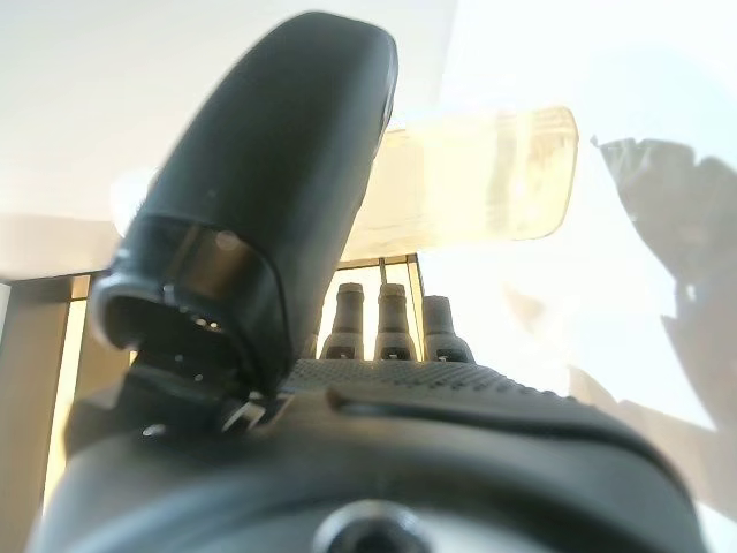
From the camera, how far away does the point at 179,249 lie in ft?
0.140

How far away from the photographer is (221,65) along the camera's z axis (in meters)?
0.282

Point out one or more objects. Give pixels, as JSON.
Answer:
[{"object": "bottle", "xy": [484, 173]}]

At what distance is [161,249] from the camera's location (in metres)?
0.043

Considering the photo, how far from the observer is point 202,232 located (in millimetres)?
43

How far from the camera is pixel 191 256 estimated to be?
43 mm
